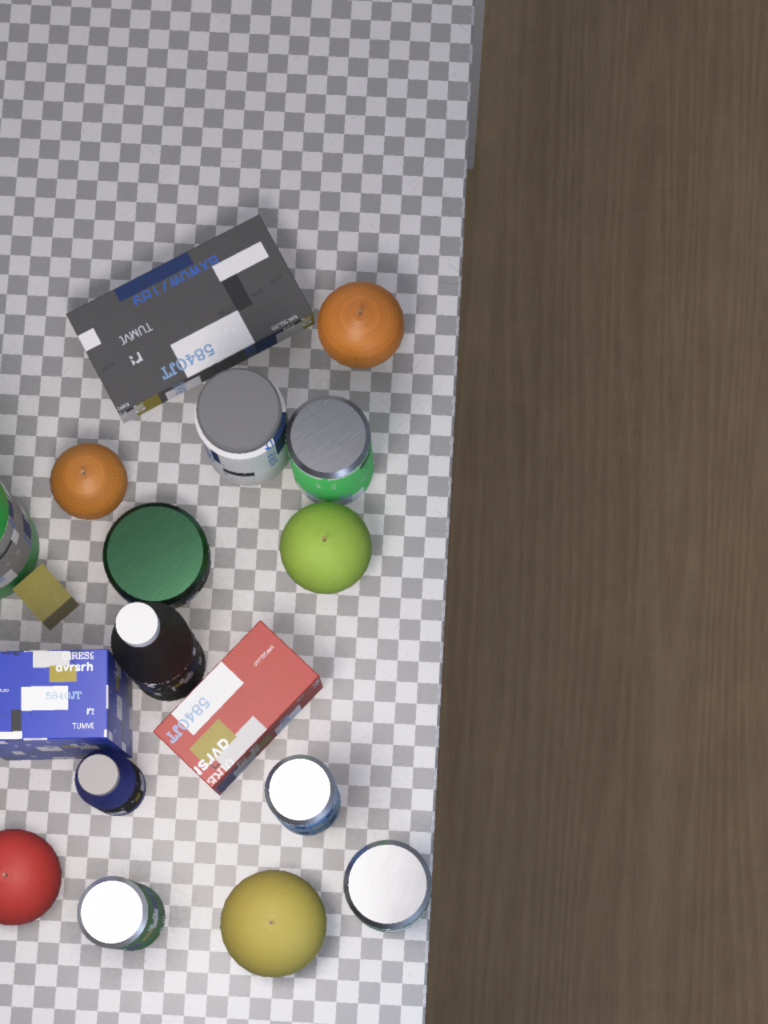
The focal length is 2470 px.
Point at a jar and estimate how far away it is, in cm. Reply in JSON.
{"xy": [243, 426], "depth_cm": 189.4}
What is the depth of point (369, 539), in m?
1.965
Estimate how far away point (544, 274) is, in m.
2.714
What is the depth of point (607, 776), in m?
2.610
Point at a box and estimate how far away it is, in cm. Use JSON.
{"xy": [63, 704], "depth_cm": 182.2}
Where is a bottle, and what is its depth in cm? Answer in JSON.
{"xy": [157, 650], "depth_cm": 181.4}
